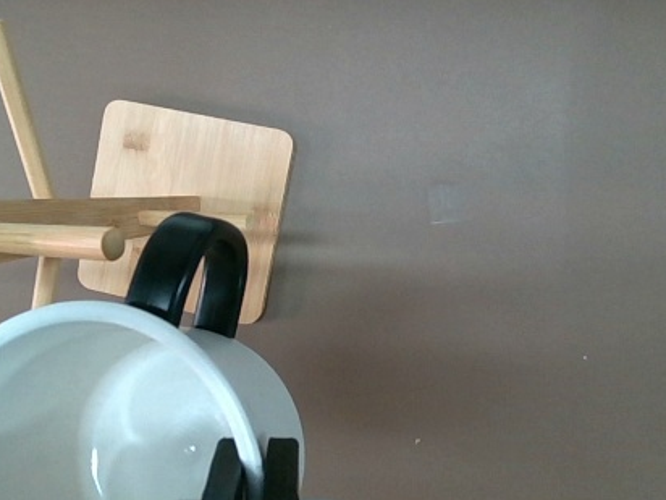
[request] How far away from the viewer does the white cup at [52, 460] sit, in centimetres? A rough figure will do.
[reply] Approximately 19 cm.
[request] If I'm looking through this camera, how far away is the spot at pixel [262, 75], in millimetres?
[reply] Looks like 493 mm.
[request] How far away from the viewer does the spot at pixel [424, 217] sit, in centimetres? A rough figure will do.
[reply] The spot at pixel [424, 217] sits about 49 cm away.
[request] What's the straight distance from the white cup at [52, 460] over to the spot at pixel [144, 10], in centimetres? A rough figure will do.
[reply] About 41 cm.
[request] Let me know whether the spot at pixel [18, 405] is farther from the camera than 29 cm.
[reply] no
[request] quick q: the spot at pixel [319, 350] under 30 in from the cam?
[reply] yes
